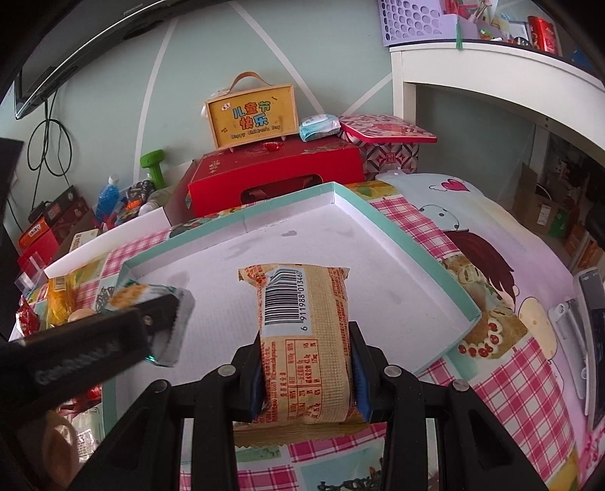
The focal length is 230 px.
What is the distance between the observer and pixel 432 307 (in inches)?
6.85

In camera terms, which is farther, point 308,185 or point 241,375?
point 308,185

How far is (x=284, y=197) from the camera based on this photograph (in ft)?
0.897

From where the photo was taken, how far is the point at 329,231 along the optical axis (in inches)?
10.18

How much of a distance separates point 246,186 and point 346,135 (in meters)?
0.254

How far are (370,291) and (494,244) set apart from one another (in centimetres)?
17.7

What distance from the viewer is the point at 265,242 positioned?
25.7cm

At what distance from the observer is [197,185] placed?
366 mm

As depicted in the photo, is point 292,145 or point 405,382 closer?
point 405,382

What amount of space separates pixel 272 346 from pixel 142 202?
0.600m

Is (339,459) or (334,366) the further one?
(339,459)

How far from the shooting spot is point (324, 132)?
44.8cm

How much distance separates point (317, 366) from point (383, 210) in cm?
24.8

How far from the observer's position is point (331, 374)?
0.083m

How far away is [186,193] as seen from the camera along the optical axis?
438 mm

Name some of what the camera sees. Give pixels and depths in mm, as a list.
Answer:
- orange packet [306,340]: 90 mm

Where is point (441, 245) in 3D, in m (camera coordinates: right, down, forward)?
(0.148, -0.023, 0.224)

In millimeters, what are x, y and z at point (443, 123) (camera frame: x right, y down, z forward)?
(499, -522, 624)
